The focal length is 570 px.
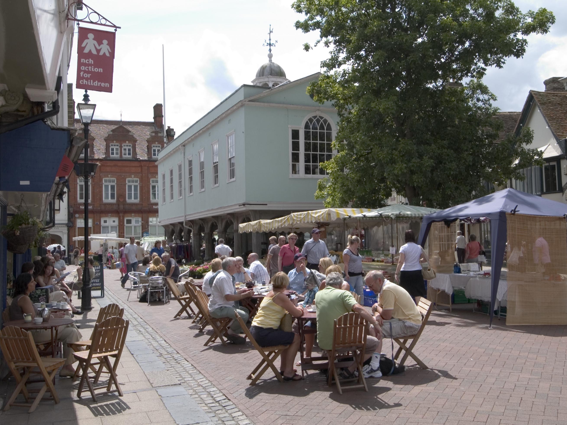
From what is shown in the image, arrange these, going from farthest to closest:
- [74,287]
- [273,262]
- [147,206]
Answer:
1. [147,206]
2. [74,287]
3. [273,262]

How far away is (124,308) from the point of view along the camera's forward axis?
50.6 ft

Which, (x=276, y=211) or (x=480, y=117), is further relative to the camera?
(x=276, y=211)

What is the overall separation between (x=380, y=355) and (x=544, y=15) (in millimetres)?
13502

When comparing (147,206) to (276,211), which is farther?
(147,206)

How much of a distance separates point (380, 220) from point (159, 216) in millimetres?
26387

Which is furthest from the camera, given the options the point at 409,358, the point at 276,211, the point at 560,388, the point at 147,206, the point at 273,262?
the point at 147,206

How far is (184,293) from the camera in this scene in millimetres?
15413

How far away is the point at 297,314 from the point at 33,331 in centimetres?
341

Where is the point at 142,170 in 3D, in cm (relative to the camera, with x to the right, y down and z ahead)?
(-1387, -410, 5638)

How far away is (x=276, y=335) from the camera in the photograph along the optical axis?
6826 mm

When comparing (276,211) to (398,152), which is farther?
(276,211)

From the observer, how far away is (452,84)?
16.4m

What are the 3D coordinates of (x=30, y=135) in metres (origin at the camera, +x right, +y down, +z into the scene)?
(-3.17, -0.96, 7.18)

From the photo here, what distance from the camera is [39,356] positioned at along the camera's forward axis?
19.7 ft

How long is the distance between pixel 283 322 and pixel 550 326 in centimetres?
597

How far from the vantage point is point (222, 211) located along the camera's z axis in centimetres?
2571

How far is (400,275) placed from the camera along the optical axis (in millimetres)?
10916

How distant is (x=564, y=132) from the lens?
2171 centimetres

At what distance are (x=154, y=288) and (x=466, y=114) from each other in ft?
34.9

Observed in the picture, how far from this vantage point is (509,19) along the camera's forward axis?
1610 centimetres

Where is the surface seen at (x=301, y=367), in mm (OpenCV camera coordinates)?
(224, 1923, 7052)

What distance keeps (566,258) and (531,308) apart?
1.22m
